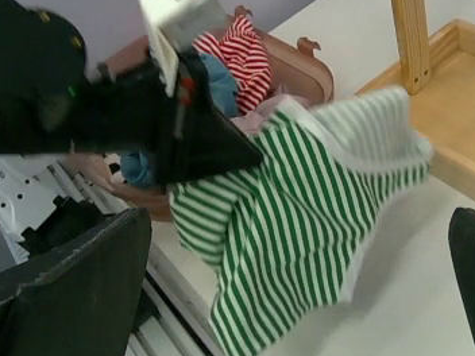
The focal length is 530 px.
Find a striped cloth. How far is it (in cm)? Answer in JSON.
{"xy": [282, 229], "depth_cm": 46.3}
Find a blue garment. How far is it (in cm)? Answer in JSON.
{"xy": [135, 169], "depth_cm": 73.0}
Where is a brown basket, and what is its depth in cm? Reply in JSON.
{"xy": [306, 78], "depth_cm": 75.3}
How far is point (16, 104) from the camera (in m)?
0.307
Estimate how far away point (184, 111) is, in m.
0.380
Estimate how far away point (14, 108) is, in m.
0.312
